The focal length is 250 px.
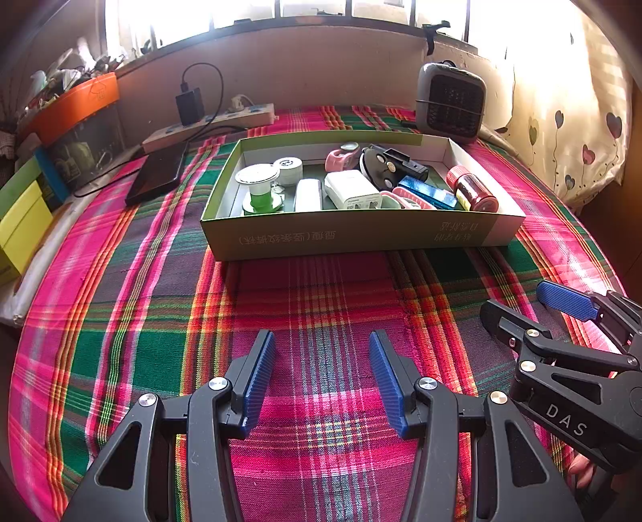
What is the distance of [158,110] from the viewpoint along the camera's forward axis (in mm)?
377

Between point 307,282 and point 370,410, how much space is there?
8.3 centimetres

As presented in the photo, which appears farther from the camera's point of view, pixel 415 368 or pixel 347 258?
pixel 347 258

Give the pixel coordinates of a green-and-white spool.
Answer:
(259, 187)

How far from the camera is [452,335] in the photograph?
127 millimetres

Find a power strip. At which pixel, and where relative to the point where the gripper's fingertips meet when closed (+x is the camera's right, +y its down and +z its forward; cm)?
(220, 121), offset (-17.2, -29.3, 21.0)

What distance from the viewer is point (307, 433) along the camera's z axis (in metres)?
0.098

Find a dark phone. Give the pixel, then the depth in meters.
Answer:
[157, 173], 0.251 meters

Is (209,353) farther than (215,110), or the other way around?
(215,110)

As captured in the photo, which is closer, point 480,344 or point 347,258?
point 480,344

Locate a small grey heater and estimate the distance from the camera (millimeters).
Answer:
[452,102], 278 millimeters

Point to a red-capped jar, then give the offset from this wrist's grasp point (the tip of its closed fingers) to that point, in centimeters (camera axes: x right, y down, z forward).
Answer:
[474,189], offset (13.2, -10.6, 4.4)

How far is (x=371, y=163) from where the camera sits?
196 mm

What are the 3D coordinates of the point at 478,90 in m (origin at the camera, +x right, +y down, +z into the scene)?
(0.249, -0.287, 0.248)

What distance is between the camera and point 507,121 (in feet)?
1.258

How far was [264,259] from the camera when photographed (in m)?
0.164

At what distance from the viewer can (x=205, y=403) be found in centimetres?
6.4

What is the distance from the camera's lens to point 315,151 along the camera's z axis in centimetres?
24.3

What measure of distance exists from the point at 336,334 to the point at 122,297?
16.2 centimetres

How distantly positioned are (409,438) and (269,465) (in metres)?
0.068

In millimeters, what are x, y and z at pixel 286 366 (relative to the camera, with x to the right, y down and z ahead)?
(-18, 48, 119)

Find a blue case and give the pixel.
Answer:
(429, 193)

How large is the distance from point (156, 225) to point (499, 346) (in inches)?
11.59
